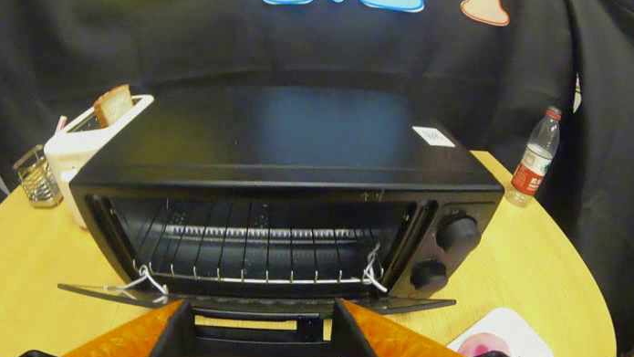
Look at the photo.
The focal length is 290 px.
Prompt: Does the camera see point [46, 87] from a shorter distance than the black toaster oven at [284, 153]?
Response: no

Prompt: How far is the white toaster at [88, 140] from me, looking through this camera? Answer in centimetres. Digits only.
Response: 25.3

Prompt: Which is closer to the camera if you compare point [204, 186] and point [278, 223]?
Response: point [204, 186]

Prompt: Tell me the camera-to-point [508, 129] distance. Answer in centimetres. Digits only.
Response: 73.5

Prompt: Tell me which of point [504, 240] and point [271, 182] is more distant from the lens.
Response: point [504, 240]

